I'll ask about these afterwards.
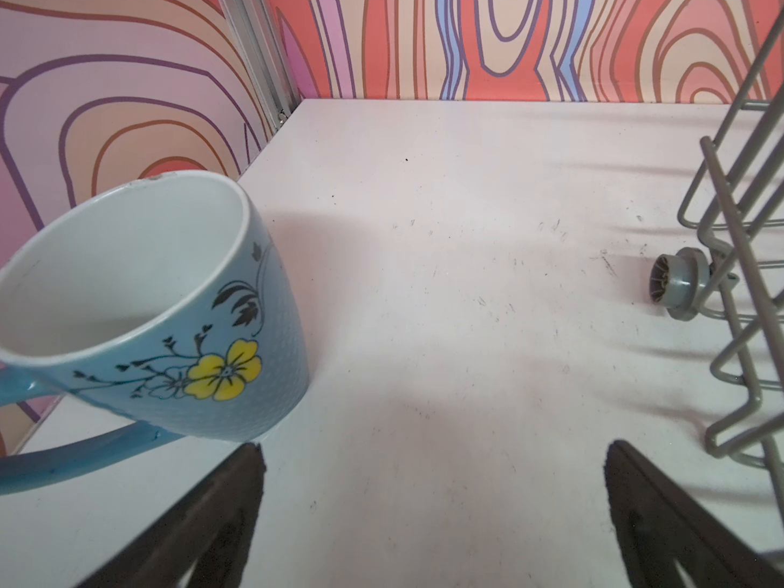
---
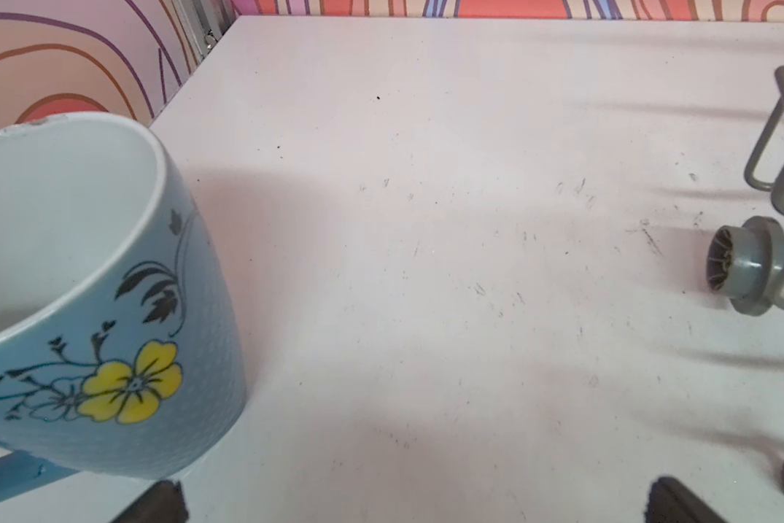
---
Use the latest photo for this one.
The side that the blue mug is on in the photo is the left.
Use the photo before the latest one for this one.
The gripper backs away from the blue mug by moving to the right.
